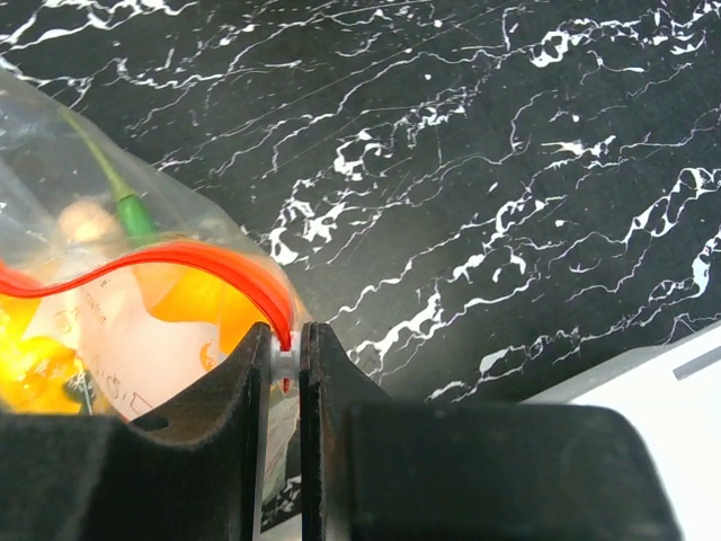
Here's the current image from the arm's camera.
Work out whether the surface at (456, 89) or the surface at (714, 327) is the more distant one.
the surface at (456, 89)
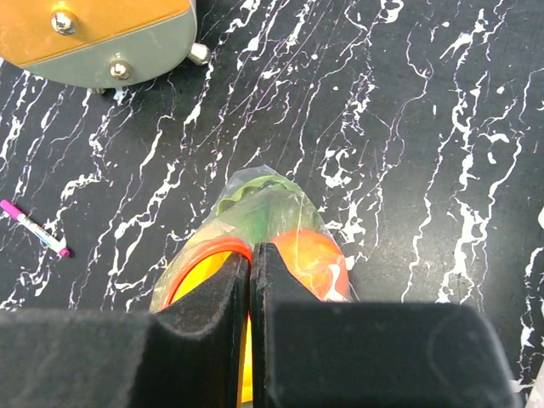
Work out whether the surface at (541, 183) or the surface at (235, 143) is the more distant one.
the surface at (235, 143)
